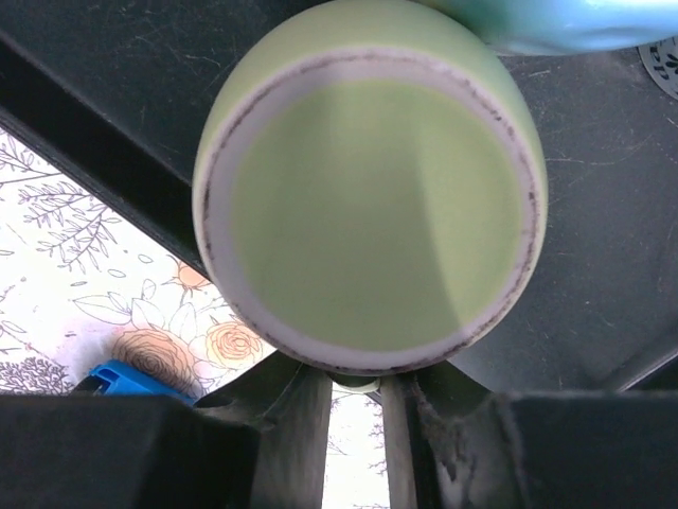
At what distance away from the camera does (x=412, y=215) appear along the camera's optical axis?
0.247ft

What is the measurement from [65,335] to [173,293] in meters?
0.059

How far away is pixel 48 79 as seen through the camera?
16.6 centimetres

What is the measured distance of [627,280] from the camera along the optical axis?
184 millimetres

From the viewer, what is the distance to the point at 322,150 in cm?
7.2

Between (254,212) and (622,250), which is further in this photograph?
(622,250)

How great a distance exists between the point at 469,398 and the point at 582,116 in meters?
0.131

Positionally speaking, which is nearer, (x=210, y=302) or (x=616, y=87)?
(x=616, y=87)

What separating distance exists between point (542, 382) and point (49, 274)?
8.87 inches

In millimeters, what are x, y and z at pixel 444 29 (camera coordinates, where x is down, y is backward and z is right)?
(-37, -75, 17)

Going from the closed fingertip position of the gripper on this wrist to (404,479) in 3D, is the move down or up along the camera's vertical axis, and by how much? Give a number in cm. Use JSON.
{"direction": "down", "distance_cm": 1.7}

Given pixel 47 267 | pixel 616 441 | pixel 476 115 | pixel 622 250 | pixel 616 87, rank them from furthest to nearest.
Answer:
1. pixel 47 267
2. pixel 622 250
3. pixel 616 87
4. pixel 476 115
5. pixel 616 441

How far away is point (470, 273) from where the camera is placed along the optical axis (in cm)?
7.8

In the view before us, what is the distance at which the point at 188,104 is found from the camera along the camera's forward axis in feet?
0.552

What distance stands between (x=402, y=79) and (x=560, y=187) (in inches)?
5.01

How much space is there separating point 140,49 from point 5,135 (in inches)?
2.58

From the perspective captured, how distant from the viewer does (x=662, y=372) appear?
19.7 cm

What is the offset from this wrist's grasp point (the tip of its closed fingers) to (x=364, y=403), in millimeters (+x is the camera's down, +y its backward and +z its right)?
(51, -70, 7)

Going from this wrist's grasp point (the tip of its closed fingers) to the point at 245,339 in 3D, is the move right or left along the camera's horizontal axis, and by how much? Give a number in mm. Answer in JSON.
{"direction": "left", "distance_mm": 48}

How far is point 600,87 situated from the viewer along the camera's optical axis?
156 millimetres

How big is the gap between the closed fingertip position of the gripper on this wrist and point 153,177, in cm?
9.1

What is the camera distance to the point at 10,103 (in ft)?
0.503

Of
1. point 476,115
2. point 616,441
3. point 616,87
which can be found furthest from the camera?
point 616,87

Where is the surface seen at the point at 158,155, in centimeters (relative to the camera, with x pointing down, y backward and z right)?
(-3.7, -17.6, -6.8)

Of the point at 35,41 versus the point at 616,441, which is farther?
the point at 35,41

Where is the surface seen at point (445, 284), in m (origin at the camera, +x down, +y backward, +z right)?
(0.005, -0.079, 0.019)
